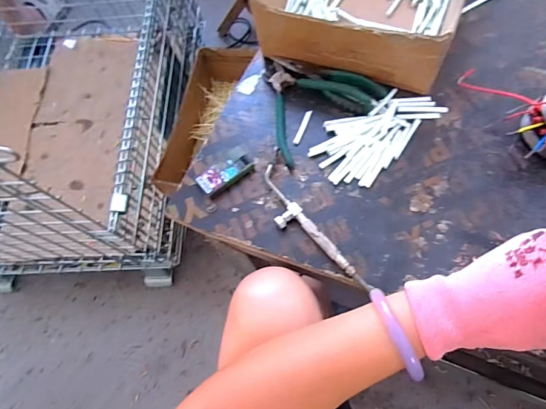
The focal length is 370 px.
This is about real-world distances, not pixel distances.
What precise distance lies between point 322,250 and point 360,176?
104 millimetres

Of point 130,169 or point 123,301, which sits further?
point 123,301

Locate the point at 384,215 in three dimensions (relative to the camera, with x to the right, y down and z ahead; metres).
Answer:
(0.128, 0.013, 0.411)

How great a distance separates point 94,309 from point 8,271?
22.9 centimetres

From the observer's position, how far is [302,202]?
16.85 inches

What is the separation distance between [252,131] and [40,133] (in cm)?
88.5

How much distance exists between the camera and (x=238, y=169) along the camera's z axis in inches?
17.62

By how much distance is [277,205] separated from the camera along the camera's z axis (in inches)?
17.04

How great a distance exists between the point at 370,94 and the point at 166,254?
0.611 m

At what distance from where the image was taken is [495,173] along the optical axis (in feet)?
1.357

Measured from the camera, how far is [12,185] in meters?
0.573

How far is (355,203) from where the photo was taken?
0.422m

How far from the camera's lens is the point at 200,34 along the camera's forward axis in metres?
1.163

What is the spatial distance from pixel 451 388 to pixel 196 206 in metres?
0.745

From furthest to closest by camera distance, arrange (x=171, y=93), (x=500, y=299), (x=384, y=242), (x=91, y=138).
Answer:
1. (x=91, y=138)
2. (x=171, y=93)
3. (x=384, y=242)
4. (x=500, y=299)

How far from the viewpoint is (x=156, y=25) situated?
905 mm

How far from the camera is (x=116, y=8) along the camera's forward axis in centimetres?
115.9

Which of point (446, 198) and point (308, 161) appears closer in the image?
point (446, 198)

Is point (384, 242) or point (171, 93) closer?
point (384, 242)

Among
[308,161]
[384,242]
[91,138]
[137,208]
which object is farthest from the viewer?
[91,138]

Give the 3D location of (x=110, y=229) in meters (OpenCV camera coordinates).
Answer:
(-0.282, 0.046, 0.679)

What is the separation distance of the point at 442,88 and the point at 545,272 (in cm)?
34.2

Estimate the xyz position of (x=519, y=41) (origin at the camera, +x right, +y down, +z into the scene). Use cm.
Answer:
(34.0, -22.5, 49.2)
